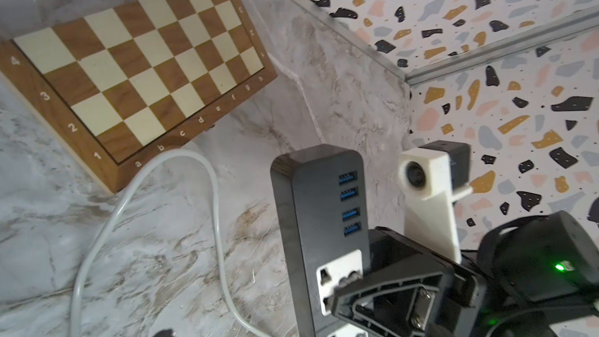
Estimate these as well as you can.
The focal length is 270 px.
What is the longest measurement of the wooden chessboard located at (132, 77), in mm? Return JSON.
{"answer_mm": 238}
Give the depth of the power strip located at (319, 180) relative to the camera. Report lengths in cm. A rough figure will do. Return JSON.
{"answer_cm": 15}
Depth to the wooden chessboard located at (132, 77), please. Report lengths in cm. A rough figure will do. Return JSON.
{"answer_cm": 25}
